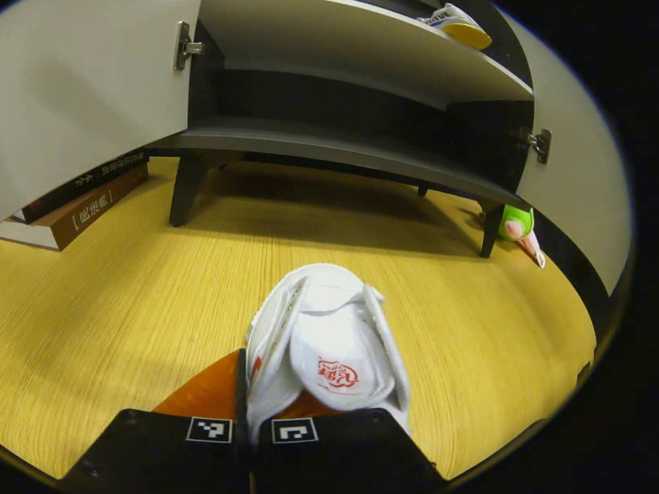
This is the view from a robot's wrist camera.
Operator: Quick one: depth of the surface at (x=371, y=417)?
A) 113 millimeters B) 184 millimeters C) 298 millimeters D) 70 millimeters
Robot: D) 70 millimeters
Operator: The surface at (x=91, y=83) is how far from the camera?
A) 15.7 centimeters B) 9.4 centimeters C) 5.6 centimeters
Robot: C) 5.6 centimeters
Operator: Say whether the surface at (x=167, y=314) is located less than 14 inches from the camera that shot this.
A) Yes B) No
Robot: A) Yes
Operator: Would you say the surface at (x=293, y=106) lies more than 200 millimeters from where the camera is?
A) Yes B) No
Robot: A) Yes
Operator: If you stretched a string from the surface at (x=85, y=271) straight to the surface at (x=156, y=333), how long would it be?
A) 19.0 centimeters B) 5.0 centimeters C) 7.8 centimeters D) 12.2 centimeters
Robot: D) 12.2 centimeters
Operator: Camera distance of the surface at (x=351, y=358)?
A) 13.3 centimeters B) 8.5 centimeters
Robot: A) 13.3 centimeters
